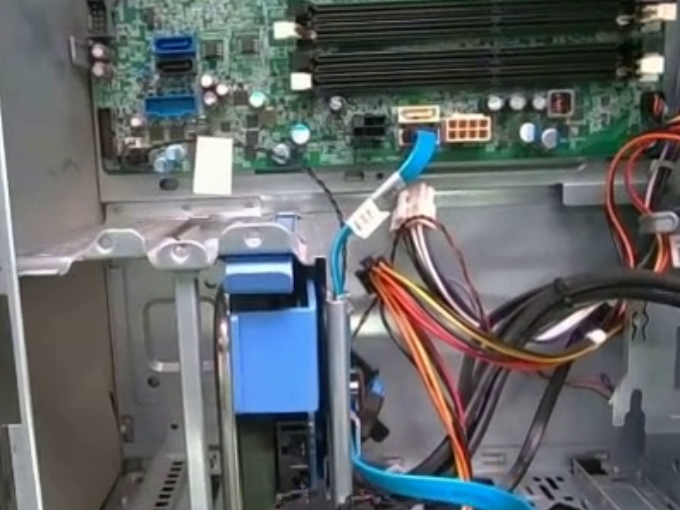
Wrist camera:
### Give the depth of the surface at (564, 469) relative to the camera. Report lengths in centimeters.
33.9

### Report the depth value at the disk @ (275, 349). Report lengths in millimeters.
167

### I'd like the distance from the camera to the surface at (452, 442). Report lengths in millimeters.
261

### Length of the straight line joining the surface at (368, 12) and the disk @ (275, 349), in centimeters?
17.5

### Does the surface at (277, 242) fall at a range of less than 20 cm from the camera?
yes

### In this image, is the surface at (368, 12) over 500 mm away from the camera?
no

